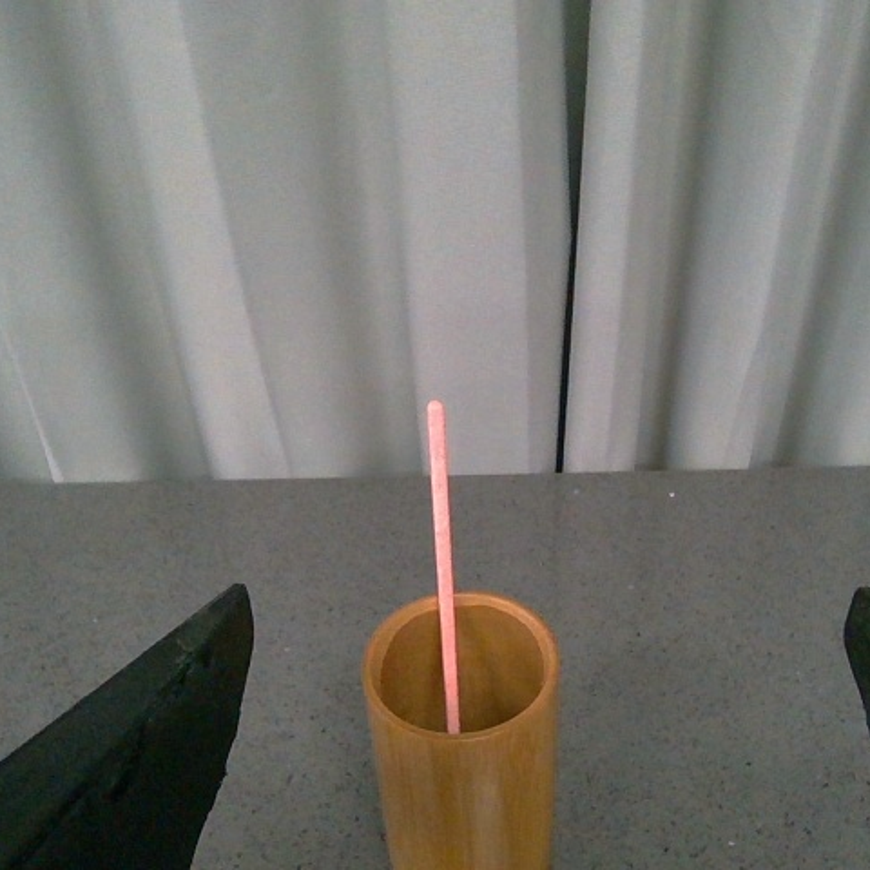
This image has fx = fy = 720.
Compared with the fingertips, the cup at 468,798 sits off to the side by 1.1 cm left.
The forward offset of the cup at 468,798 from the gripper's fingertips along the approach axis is 9.4 cm.
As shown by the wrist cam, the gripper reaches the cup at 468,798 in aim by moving down.
